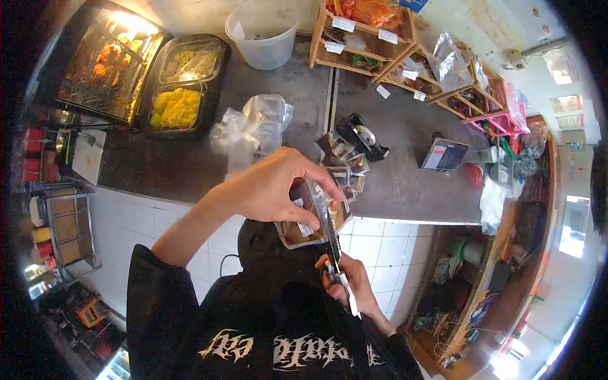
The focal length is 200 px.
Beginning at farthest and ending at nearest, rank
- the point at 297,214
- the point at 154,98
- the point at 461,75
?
the point at 154,98 → the point at 461,75 → the point at 297,214

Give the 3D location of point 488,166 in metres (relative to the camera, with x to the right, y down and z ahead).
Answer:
(1.113, -0.142, 0.823)

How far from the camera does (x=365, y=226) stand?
63.44 inches

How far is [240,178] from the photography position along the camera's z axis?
194 millimetres

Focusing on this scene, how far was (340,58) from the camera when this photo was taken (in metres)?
0.688

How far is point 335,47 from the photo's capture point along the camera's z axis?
19.94 inches

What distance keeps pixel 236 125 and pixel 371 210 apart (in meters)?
0.589

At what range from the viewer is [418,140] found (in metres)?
0.786

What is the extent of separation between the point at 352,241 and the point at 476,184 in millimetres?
1093

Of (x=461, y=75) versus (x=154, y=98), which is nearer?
(x=461, y=75)

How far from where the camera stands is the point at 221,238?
1.486 meters

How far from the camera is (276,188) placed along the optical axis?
0.658ft

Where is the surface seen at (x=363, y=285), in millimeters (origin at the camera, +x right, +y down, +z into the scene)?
(87, 155, 279)

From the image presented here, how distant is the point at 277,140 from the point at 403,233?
156.1cm

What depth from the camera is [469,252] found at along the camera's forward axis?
4.339 feet

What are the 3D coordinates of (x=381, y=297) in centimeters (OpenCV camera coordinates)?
(72.9, 110.5, 166.4)

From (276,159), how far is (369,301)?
272 millimetres

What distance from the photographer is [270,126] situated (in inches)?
24.48

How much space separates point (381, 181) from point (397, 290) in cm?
157.6

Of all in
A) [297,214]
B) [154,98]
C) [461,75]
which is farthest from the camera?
[154,98]

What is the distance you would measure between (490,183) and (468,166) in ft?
0.779

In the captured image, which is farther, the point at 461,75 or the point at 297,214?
the point at 461,75
